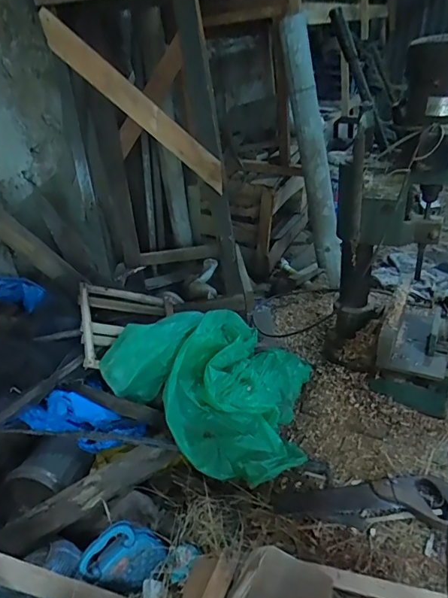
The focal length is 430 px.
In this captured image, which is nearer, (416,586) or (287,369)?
(416,586)

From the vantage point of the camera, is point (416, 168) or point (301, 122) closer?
point (416, 168)

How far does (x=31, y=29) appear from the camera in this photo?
1.190 meters

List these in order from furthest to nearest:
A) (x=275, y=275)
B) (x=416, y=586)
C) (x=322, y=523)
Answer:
(x=275, y=275) > (x=322, y=523) > (x=416, y=586)

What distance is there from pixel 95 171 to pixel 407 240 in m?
0.972

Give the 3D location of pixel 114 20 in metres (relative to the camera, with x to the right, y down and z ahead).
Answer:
(-0.344, -0.874, 1.364)

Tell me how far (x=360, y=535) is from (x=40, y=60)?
1.438 metres

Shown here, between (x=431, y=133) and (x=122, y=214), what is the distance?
983 millimetres

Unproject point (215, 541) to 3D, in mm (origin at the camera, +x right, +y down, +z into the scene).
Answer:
(-15, 414, 736)

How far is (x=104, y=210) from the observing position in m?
1.433

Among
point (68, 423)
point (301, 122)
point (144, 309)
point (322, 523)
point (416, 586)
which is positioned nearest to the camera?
point (416, 586)

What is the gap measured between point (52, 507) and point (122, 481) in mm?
126

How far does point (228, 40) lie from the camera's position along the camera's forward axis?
6.838 feet

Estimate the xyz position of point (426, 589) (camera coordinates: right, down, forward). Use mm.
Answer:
(334, 479, 710)

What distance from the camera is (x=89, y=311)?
1.024 m

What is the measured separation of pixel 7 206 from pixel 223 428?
927mm

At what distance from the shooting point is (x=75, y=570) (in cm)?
71.4

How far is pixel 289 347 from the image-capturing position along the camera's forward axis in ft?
3.945

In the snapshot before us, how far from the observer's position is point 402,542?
2.524 feet

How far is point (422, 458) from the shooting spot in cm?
88.6

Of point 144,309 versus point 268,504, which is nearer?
point 268,504

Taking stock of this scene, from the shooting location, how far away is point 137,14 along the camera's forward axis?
1.243 metres

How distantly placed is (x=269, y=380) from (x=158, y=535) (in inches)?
14.54
